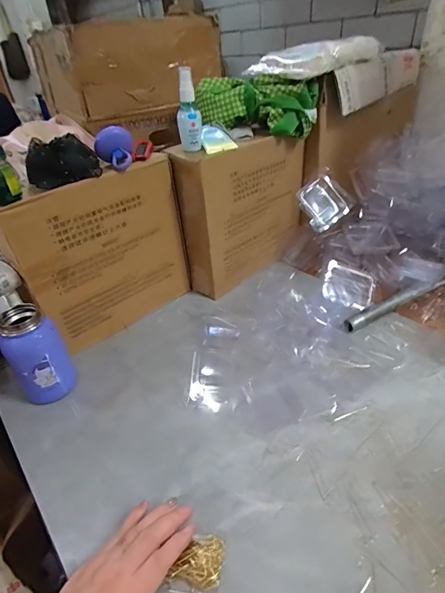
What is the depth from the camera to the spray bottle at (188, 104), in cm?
59.7
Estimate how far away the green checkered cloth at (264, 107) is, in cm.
67.5
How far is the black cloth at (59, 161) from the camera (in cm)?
52.2
